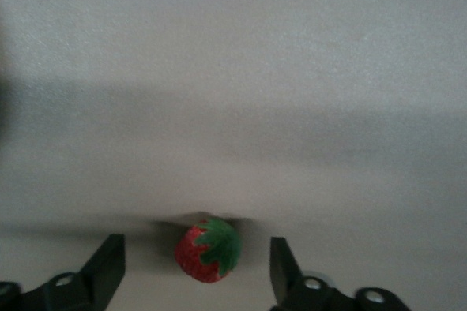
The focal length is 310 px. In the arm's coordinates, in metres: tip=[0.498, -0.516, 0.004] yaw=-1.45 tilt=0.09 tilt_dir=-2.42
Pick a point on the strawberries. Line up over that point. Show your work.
Strawberries: at (208, 249)
Spot straight below the gripper: (197, 258)
Gap right in the image: about 0.006 m
Gap up in the image: about 0.013 m
Image right, in the arm's axes = (cos(yaw), sin(yaw)) = (cos(-1.45), sin(-1.45)) = (0.121, -0.993)
Image up, in the arm's axes = (-sin(yaw), cos(yaw)) = (0.993, 0.121)
Move = gap right * image right + gap up * image up = 0.006 * (0.121, -0.993) + 0.013 * (0.993, 0.121) = (0.014, -0.004) m
Target = tip + move = (0.498, -0.516) + (0.014, -0.004) = (0.512, -0.520) m
Distance to move = sqrt(0.014^2 + (-0.004)^2) = 0.015 m
Lined up to begin with (within 0.02 m)? 0.015 < 0.02, so yes
